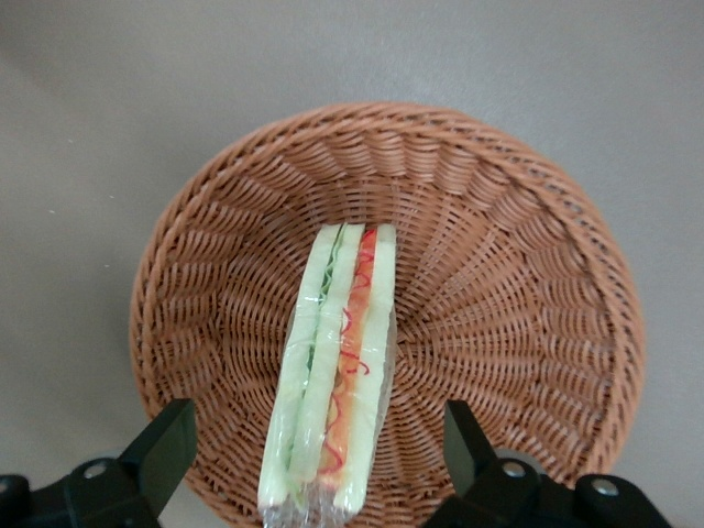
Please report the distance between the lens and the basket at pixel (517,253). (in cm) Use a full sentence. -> The camera depth at the basket at pixel (517,253) is 26.5 centimeters.
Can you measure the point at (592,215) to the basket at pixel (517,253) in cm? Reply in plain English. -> Straight-line distance, the point at (592,215) to the basket at pixel (517,253): 5.7 centimeters.
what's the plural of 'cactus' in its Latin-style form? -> cacti
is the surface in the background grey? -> yes, grey
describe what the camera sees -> A plastic-wrapped sandwich lies in a round woven basket on a grey surface, with two black gripper fingers at the bottom edge.
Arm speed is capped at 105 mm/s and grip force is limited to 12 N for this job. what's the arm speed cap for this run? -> 105 mm/s
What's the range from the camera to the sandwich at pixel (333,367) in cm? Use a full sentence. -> The camera sees the sandwich at pixel (333,367) at a depth of 20.4 centimeters.
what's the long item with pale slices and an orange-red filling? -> a wrapped sandwich
